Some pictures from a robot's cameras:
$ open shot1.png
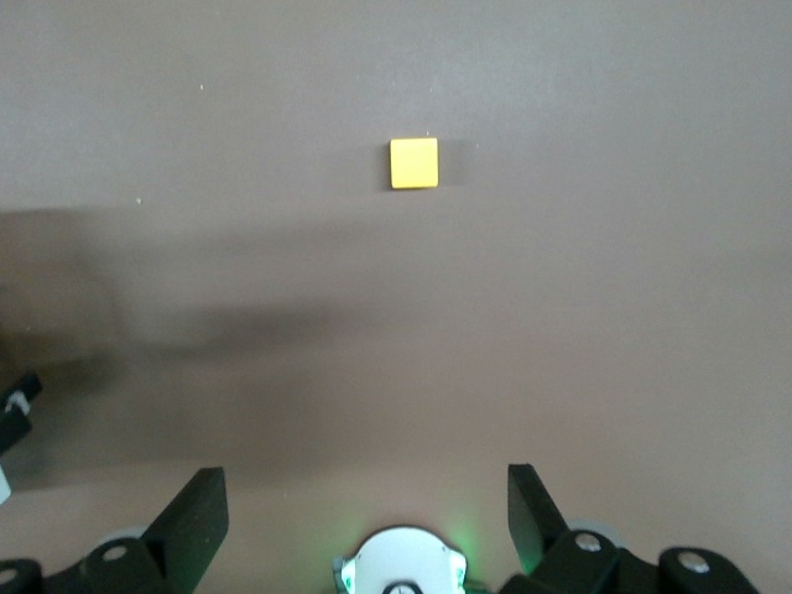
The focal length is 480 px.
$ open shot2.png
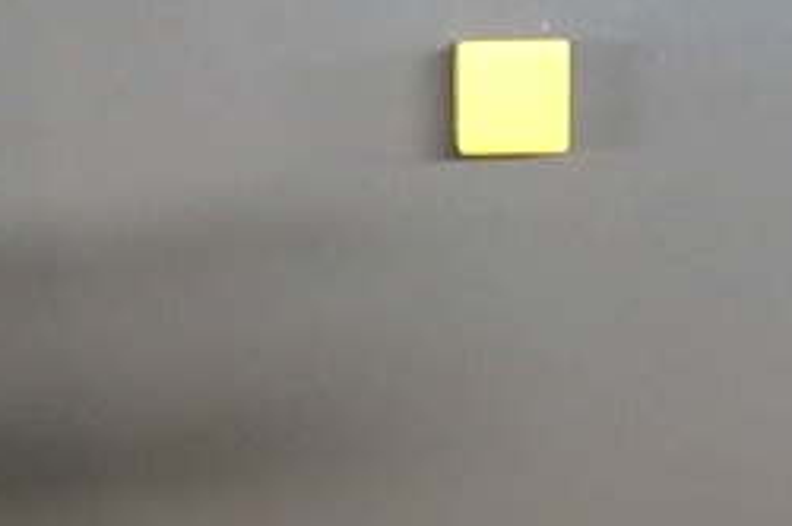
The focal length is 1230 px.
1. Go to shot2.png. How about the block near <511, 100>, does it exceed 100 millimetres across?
Nope.
